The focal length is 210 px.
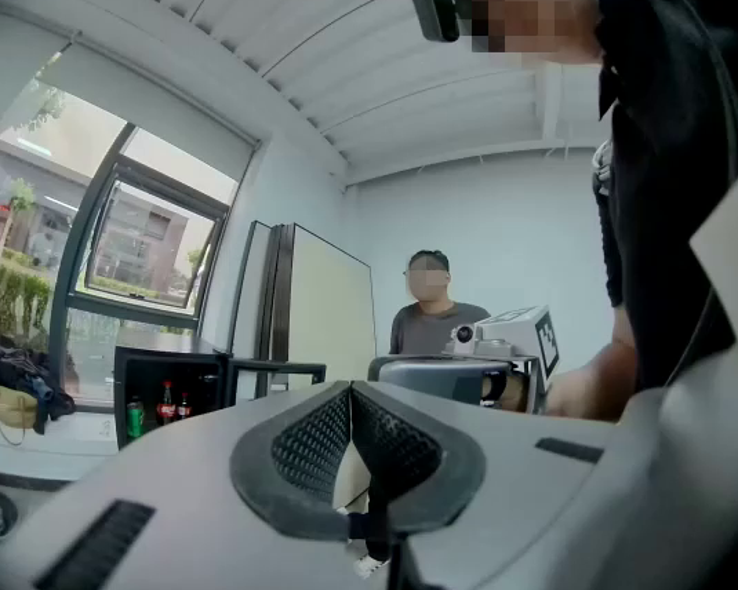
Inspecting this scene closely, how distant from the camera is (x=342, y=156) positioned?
1950 mm

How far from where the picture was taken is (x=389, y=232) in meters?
1.910

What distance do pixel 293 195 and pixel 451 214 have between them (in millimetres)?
1366

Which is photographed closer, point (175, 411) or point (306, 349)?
point (175, 411)

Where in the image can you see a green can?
[137, 415]

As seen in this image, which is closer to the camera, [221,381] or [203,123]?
[221,381]

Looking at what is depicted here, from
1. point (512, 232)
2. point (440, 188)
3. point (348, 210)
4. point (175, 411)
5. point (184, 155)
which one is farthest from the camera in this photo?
point (348, 210)

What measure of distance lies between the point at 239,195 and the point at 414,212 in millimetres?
1511

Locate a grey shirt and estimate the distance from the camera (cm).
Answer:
(431, 324), 93.5 cm

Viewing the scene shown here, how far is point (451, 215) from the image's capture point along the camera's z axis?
5.491 feet

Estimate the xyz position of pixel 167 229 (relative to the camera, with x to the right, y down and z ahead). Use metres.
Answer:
(-1.383, -0.443, 1.013)

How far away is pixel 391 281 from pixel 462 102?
162.9 centimetres

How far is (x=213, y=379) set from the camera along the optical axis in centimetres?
61.6

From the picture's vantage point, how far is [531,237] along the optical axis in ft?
4.474

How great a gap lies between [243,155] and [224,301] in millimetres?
1219

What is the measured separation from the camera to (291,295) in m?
1.076

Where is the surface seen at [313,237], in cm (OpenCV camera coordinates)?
(-36.7, -38.5, 132.3)

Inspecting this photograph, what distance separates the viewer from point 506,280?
1.414 meters

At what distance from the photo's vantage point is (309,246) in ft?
4.175
